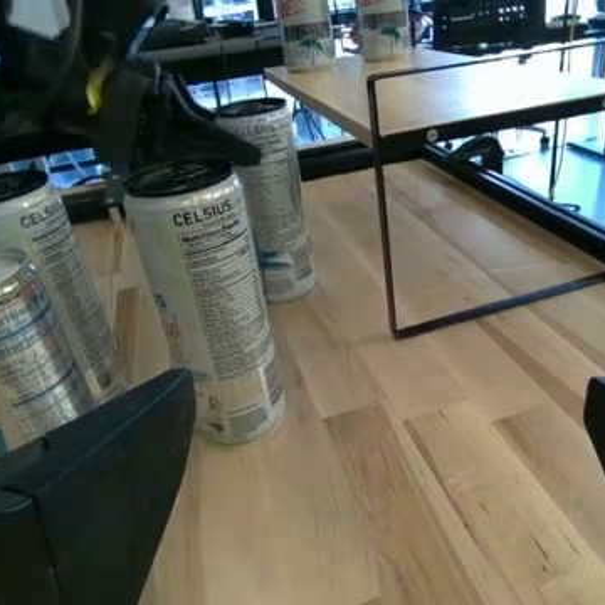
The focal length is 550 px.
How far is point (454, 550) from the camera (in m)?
0.25
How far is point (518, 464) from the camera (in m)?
0.29
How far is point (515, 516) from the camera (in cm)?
26.1
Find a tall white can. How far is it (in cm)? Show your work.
Pixel: (305, 56)
Endpoints: (282, 37), (331, 31)
Size in the image = sqrt((331 - 282)^2 + (37 - 31)^2) = 49 px
Real size ≈ 5.3 cm
Depth = focal length * real size / size in the image = 550 * 5.3 / 49 = 59.5 cm
